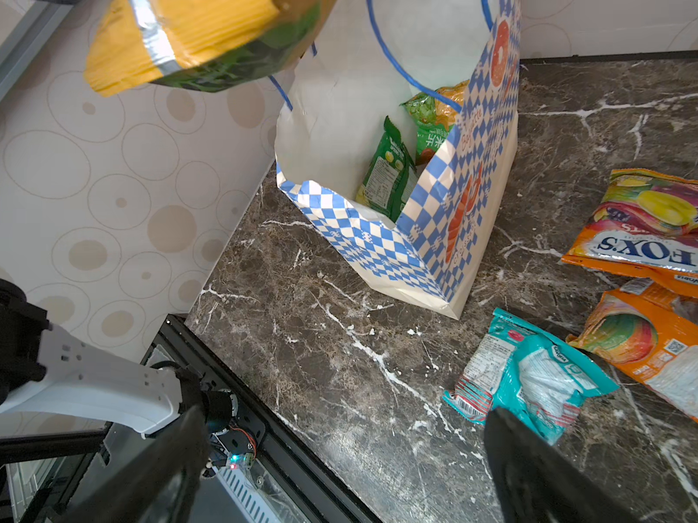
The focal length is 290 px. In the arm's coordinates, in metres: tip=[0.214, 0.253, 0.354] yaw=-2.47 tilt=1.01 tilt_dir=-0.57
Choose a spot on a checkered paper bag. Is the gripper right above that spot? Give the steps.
Checkered paper bag: pixel (415, 258)
Going straight down, the gripper lands at: (469, 420)
Error right in the image ≈ 0.000 m
Error up in the image ≈ 0.114 m
Image right, in the arm's axes = (cos(yaw), sin(yaw)) = (cos(-2.47), sin(-2.47)) = (-0.783, -0.622)
Image up, in the arm's axes = (-sin(yaw), cos(yaw)) = (0.622, -0.783)
Move = error right × image right + error up × image up = 0.000 × (-0.783, -0.622) + 0.114 × (0.622, -0.783) = (0.071, -0.089) m
Target = tip + move = (0.214, 0.253) + (0.071, -0.089) = (0.285, 0.164) m
Length of the move = √(0.071² + (-0.089)²) = 0.114 m
Lined up (within 0.02 m)? 0.114 ≥ 0.02, so no
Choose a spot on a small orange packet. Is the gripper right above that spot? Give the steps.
Small orange packet: pixel (663, 224)
Going straight down, the gripper lands at: (469, 420)
Error right in the image ≈ 0.234 m
Error up in the image ≈ 0.183 m
Image right, in the arm's axes = (cos(yaw), sin(yaw)) = (cos(-2.47), sin(-2.47)) = (-0.783, -0.622)
Image up, in the arm's axes = (-sin(yaw), cos(yaw)) = (0.622, -0.783)
Move = error right × image right + error up × image up = 0.234 × (-0.783, -0.622) + 0.183 × (0.622, -0.783) = (-0.069, -0.289) m
Target = tip + move = (0.214, 0.253) + (-0.069, -0.289) = (0.145, -0.036) m
Length of the move = √((-0.069)² + (-0.289)²) = 0.297 m
Lined up (within 0.02 m)? 0.297 ≥ 0.02, so no
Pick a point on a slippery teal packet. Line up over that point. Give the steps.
Slippery teal packet: pixel (549, 380)
Going straight down, the gripper lands at: (469, 420)
Error right in the image ≈ 0.090 m
Error up in the image ≈ 0.038 m
Image right, in the arm's axes = (cos(yaw), sin(yaw)) = (cos(-2.47), sin(-2.47)) = (-0.783, -0.622)
Image up, in the arm's axes = (-sin(yaw), cos(yaw)) = (0.622, -0.783)
Move = error right × image right + error up × image up = 0.090 × (-0.783, -0.622) + 0.038 × (0.622, -0.783) = (-0.047, -0.086) m
Target = tip + move = (0.214, 0.253) + (-0.047, -0.086) = (0.167, 0.167) m
Length of the move = √((-0.047)² + (-0.086)²) = 0.098 m
Already lined up (within 0.02 m)? 0.098 ≥ 0.02, so no
